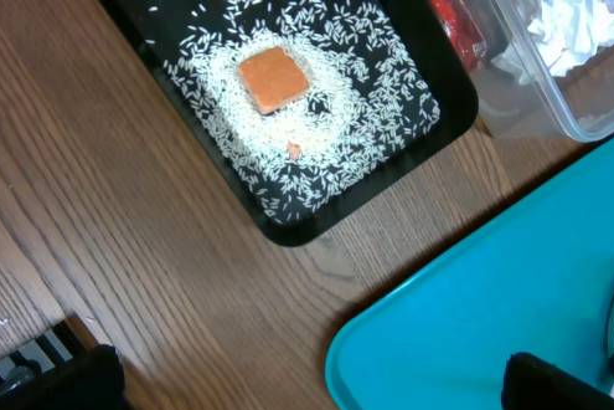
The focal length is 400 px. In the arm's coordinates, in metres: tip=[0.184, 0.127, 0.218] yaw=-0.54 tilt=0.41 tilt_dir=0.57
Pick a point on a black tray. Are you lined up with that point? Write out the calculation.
Black tray: pixel (143, 26)
Where the gripper would land: (258, 240)
Offset right in the picture: about -0.082 m
Offset up in the picture: about 0.155 m
Picture right, in the arm's axes = (cos(yaw), sin(yaw)) = (cos(-0.54), sin(-0.54)) = (0.858, -0.514)
Picture up, in the arm's axes = (-sin(yaw), cos(yaw)) = (0.514, 0.858)
Move = offset right * picture right + offset up * picture up = -0.082 * (0.858, -0.514) + 0.155 * (0.514, 0.858) = (0.009, 0.175) m
Goal = tip + move = (0.184, 0.127) + (0.009, 0.175) = (0.193, 0.302) m
Distance to move = sqrt(0.009^2 + 0.175^2) = 0.175 m
Lined up (within 0.02 m)? 0.175 >= 0.02, so no
